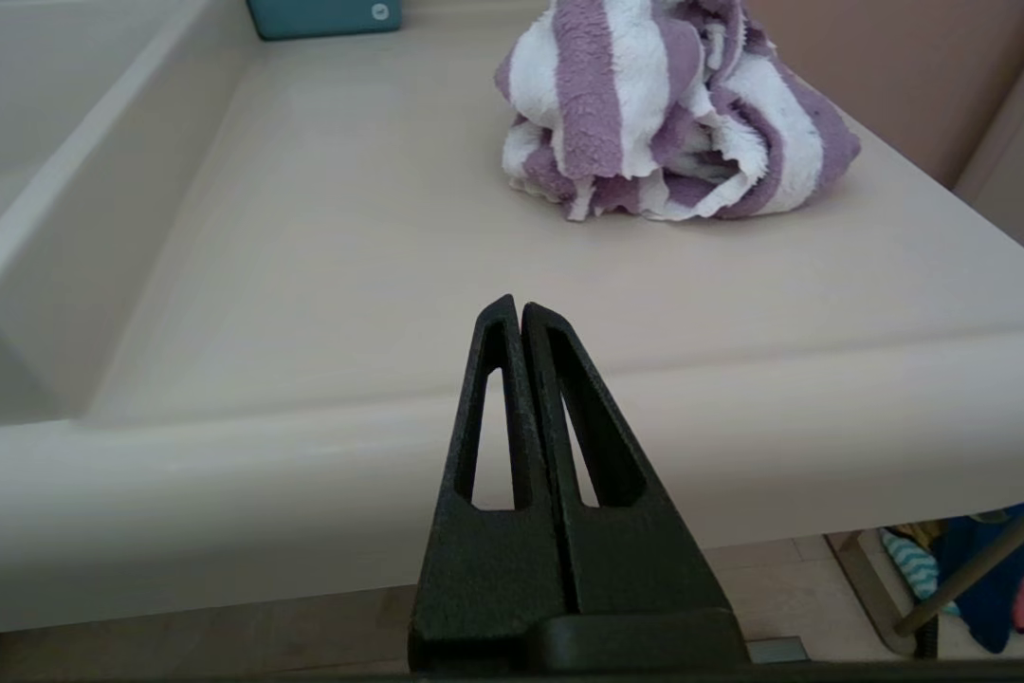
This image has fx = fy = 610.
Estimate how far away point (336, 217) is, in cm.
27.6
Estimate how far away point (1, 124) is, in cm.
41.0
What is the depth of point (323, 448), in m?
0.184
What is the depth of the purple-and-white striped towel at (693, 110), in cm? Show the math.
Real span ≈ 13.7 cm
Edge pixels: (517, 110), (836, 110)
Apparent span = 836 - 517 = 319 px
Depth = focal length * real span / apparent span = 610 * 13.7 / 319 = 26.2 cm
